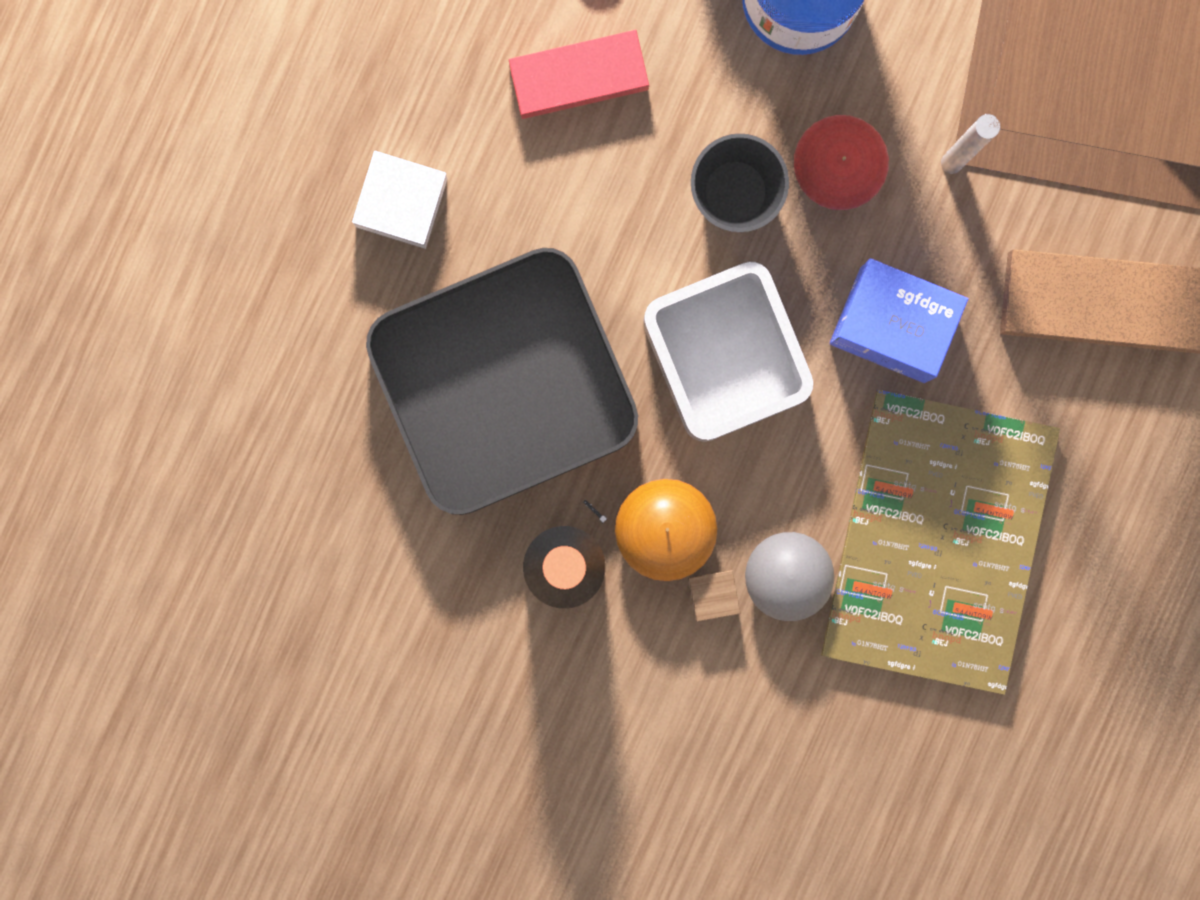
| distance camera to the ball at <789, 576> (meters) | 3.66 |
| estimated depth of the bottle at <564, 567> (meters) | 3.50 |
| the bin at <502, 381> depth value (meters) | 3.73 |
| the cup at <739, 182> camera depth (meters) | 3.73 |
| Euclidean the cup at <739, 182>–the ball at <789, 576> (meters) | 0.31 |
